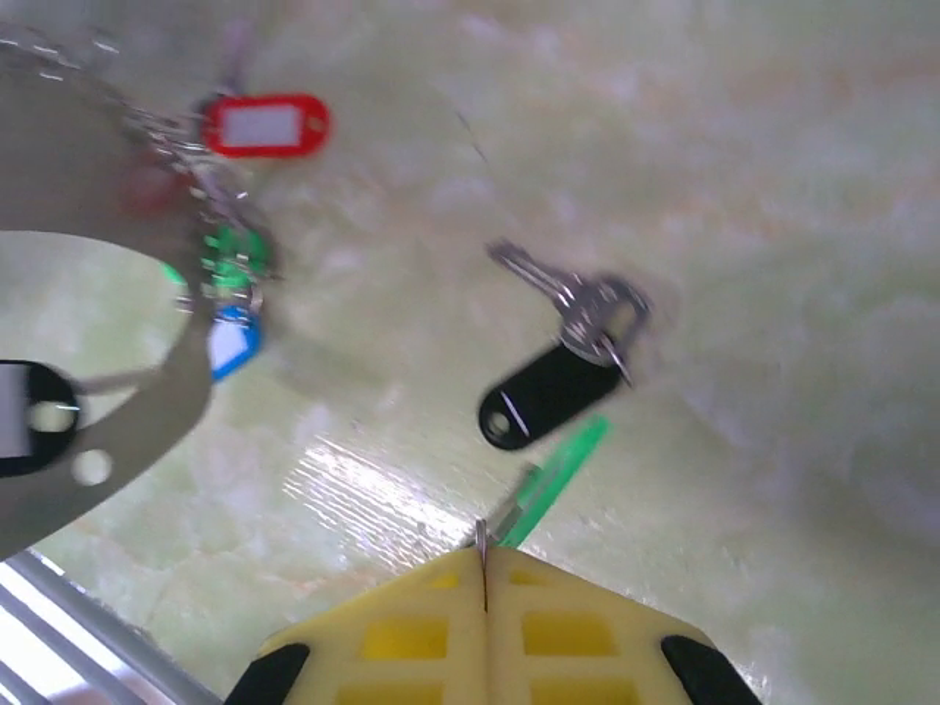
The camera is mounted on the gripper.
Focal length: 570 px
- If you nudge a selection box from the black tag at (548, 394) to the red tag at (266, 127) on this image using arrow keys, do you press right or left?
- left
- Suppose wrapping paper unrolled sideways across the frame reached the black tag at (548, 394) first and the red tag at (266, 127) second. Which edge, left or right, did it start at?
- right
